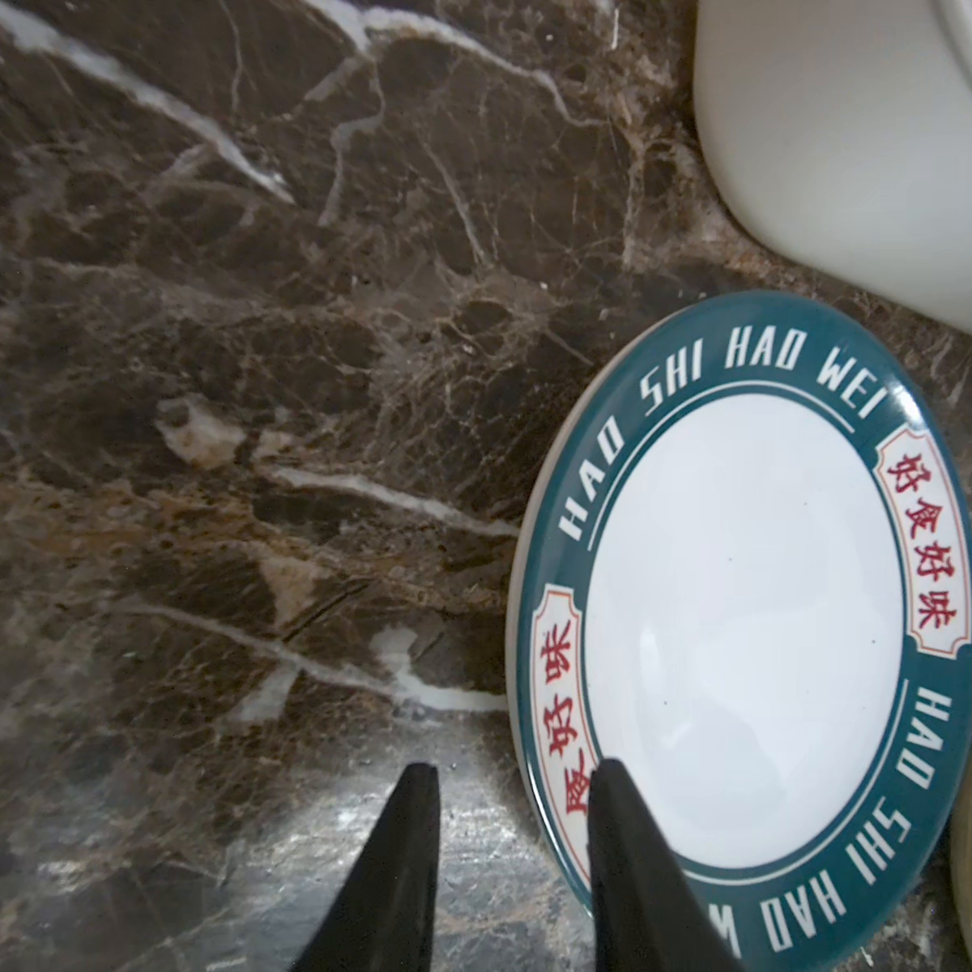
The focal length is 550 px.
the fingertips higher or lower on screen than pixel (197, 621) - lower
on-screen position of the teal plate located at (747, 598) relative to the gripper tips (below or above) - above
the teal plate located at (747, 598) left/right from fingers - 7.4 cm right
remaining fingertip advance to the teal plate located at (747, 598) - 7.4 cm
